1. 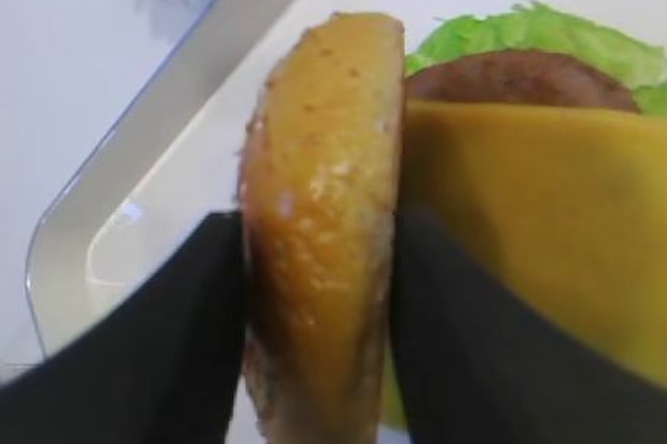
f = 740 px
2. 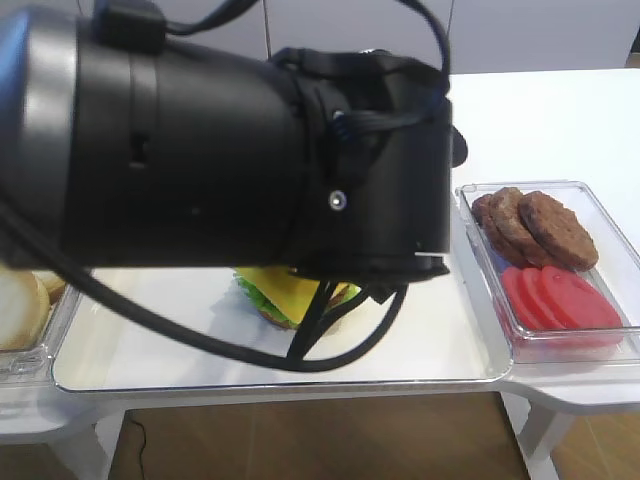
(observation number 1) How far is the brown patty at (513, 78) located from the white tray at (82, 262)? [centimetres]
24.7cm
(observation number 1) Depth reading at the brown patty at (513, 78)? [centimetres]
17.3cm
